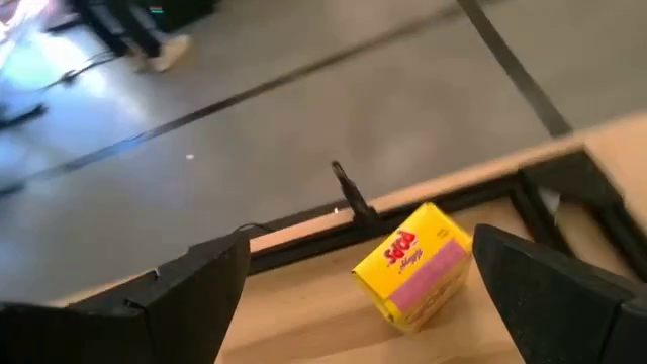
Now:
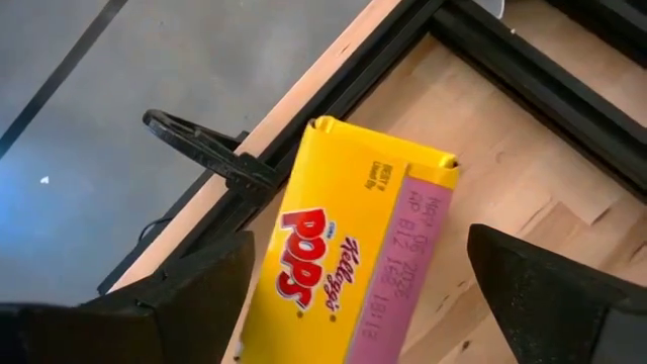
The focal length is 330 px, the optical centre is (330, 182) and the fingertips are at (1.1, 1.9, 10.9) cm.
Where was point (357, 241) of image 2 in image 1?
[423, 251]
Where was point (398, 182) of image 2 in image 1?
[448, 239]
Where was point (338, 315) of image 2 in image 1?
[402, 272]
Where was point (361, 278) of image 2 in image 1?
[418, 264]
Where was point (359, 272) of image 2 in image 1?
[418, 262]
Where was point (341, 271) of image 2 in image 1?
[411, 258]
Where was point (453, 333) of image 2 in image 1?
out of view
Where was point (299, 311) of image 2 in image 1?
[388, 265]
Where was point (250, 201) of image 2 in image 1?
[359, 234]
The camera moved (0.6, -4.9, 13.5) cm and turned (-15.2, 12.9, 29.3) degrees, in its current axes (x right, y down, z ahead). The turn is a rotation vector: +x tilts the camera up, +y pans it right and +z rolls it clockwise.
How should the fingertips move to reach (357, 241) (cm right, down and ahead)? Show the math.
Same point in image 1: (423, 251)
Lens distortion: small
Without the rotation = (423, 251) rotated by (15.2, -12.9, -29.3) degrees = (348, 131)
Shift in y = 131 - 241 = -110 px
Pixels from centre = 131 - 182 = -51 px
Depth = (focal length * move down - pixels from centre * move ahead) / shift = (330 * (-4.9) - (-51) * 13.5) / (-110) = (-1617 - (-688.5)) / (-110) = -928.5 / (-110) = 8.4 cm
Right of the camera = (x - centre x) * depth / focal length = (357 - 330) * 8.4 / 330 = 0.7 cm
Down from the camera = (y - centre y) * depth / focal length = (241 - 182) * 8.4 / 330 = 1.5 cm
Offset = (right, down, depth) - fingertips = (0.7, 1.5, 8.4) - (1.1, 1.9, 10.9) = (-0.4, -0.4, -2.5) cm
Between the fingers? maybe
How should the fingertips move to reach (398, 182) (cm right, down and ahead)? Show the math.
Same point in image 1: (448, 239)
Lens distortion: small
Without the rotation = (448, 239) rotated by (15.2, -12.9, -29.3) degrees = (363, 110)
Shift in y = 110 - 182 = -72 px
Pixels from centre = 110 - 182 = -72 px
Depth = (focal length * move down - pixels from centre * move ahead) / shift = (330 * (-4.9) - (-72) * 13.5) / (-72) = (-1617 - (-972)) / (-72) = -645 / (-72) = 9.0 cm
Right of the camera = (x - centre x) * depth / focal length = (398 - 330) * 9.0 / 330 = 1.9 cm
Down from the camera = (y - centre y) * depth / focal length = (182 - 182) * 9.0 / 330 = 0.0 cm
Offset = (right, down, depth) - fingertips = (1.9, 0.0, 9.0) - (1.1, 1.9, 10.9) = (0.8, -1.9, -1.9) cm
Between the fingers? no
